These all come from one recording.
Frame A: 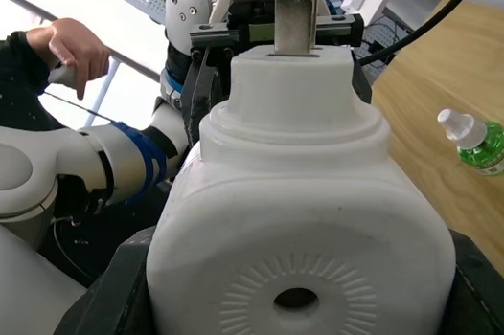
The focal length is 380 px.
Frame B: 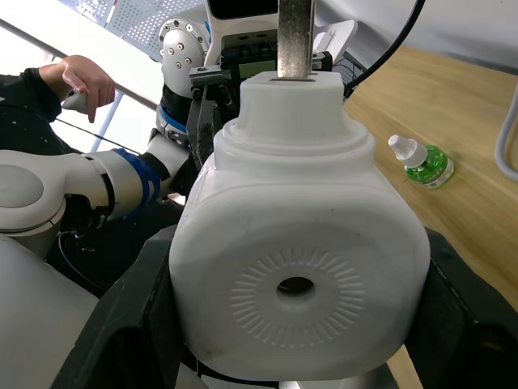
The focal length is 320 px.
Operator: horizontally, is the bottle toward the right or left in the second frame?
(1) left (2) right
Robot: (2) right
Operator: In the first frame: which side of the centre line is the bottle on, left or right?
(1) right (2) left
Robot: (1) right
